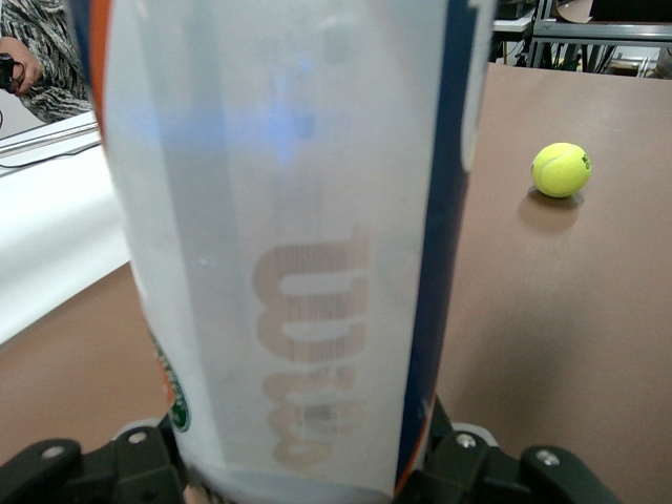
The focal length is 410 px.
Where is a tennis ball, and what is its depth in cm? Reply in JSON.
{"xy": [561, 168], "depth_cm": 48.8}
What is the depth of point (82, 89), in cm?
137.5
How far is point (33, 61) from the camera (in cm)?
140.8
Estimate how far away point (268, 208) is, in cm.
7.0
